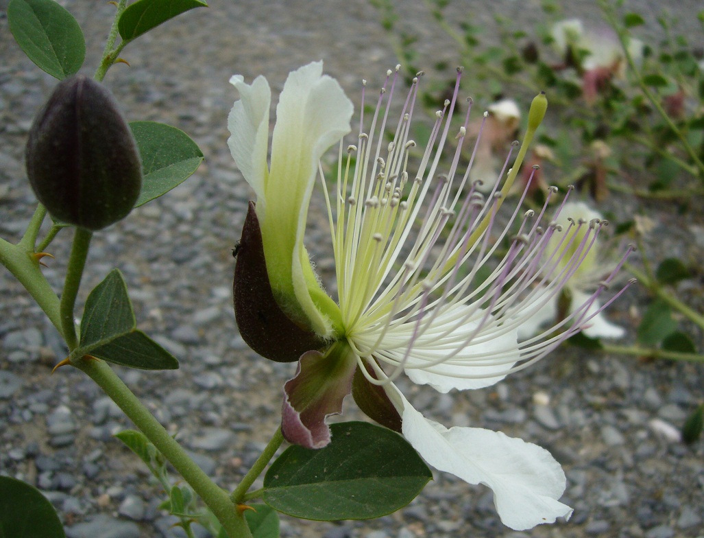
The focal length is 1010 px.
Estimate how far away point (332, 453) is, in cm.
11.8
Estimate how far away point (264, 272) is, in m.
0.112
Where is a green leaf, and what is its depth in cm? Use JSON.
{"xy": [347, 476], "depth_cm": 11.7}
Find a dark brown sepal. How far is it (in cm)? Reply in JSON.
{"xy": [263, 303], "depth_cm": 11.3}
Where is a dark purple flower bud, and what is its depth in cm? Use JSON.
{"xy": [83, 156], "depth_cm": 9.6}
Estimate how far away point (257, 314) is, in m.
0.114
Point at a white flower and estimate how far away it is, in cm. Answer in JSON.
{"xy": [406, 278], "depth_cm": 11.7}
